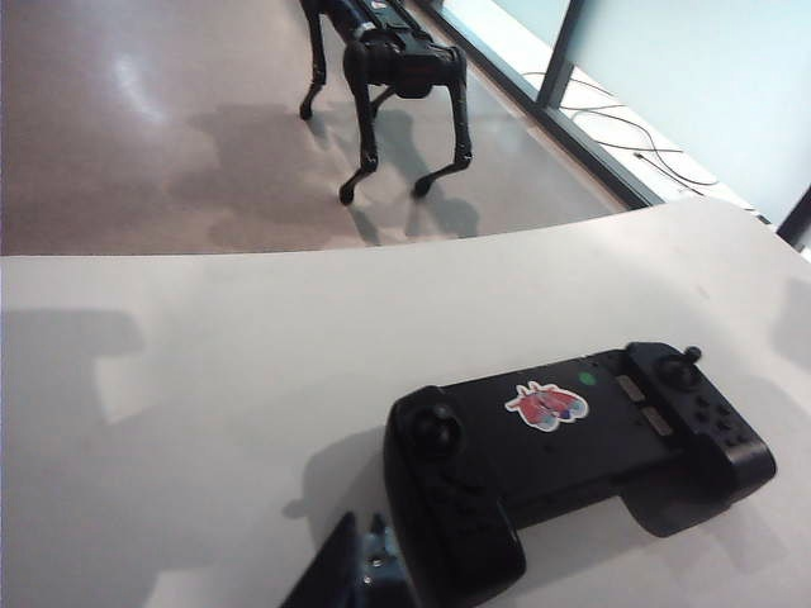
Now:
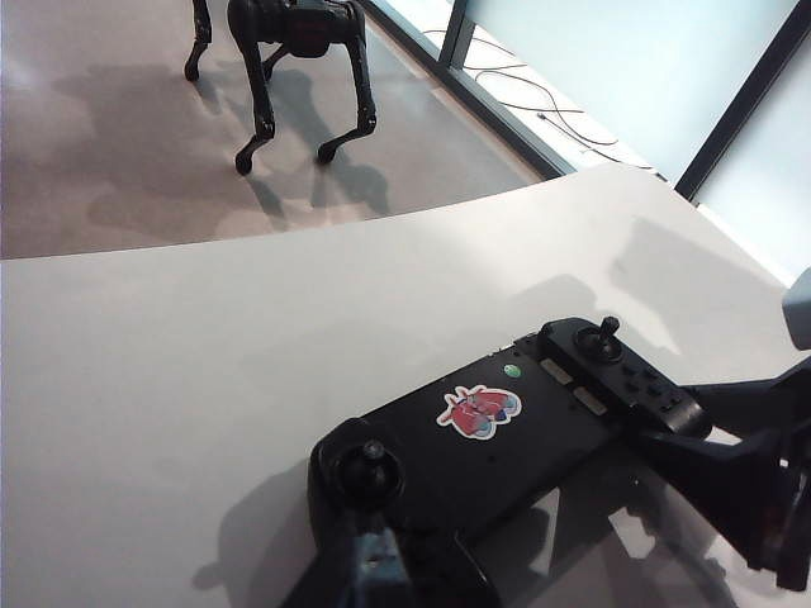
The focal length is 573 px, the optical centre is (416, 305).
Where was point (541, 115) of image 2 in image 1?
[638, 155]
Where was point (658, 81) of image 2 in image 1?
[763, 122]
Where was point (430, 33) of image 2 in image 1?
[529, 75]
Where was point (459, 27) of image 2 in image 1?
[558, 69]
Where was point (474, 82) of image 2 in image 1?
[570, 122]
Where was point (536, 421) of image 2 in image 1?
[599, 426]
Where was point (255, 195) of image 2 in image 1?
[355, 224]
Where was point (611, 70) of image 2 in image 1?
[713, 110]
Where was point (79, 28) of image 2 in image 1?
[211, 71]
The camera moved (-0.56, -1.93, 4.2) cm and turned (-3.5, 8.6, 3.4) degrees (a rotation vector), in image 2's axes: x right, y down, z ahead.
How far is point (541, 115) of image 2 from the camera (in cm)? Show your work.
Same point in image 1: (638, 155)
Lens distortion: small
Without the rotation = (638, 155) rotated by (3.5, -8.6, -3.4) degrees = (537, 114)
Parallax in x = 537 - 541 = -4 px, too small to triangulate
Depth by eye ≈ 200.2 cm
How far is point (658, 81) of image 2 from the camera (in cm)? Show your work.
Same point in image 1: (763, 122)
Lens distortion: small
Without the rotation = (763, 122) rotated by (3.5, -8.6, -3.4) degrees = (649, 81)
Parallax in x = 649 - 658 = -9 px, too small to triangulate
Depth by eye ≈ 147.4 cm
